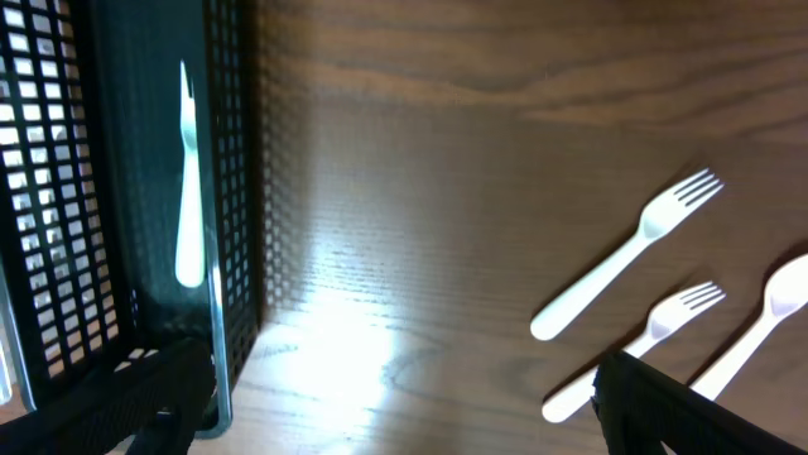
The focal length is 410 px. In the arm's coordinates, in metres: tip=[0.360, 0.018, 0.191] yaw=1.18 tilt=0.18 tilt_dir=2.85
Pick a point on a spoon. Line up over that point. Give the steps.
Spoon: at (787, 288)
Spot straight below the gripper: (406, 205)
Gap right in the picture ≈ 0.273 m
Gap up in the picture ≈ -0.055 m
Picture right, in the arm's axes = (cos(yaw), sin(yaw)) = (cos(1.18), sin(1.18)) = (0.381, 0.925)
Picture up, in the arm's axes = (-sin(yaw), cos(yaw)) = (-0.925, 0.381)
Move = gap right · picture right + gap up · picture up = 0.273 · (0.381, 0.925) + (-0.055) · (-0.925, 0.381) = (0.155, 0.232) m
Target = tip + move = (0.360, 0.018) + (0.155, 0.232) = (0.515, 0.250) m
Length of the move = √(0.155² + 0.232²) = 0.279 m
Lined up before moving (within 0.02 m)? 0.279 ≥ 0.02, so no
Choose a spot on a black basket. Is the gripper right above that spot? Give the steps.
Black basket: at (102, 307)
Spot straight below the gripper: (406, 205)
Gap right in the picture ≈ -0.219 m
Gap up in the picture ≈ -0.073 m
Picture right, in the arm's axes = (cos(yaw), sin(yaw)) = (cos(1.18), sin(1.18)) = (0.381, 0.925)
Picture up, in the arm's axes = (-sin(yaw), cos(yaw)) = (-0.925, 0.381)
Move = gap right · picture right + gap up · picture up = -0.219 · (0.381, 0.925) + (-0.073) · (-0.925, 0.381) = (-0.016, -0.230) m
Target = tip + move = (0.360, 0.018) + (-0.016, -0.230) = (0.344, -0.212) m
Length of the move = √((-0.016)² + (-0.230)²) = 0.231 m
Lined up (within 0.02 m)? 0.231 ≥ 0.02, so no
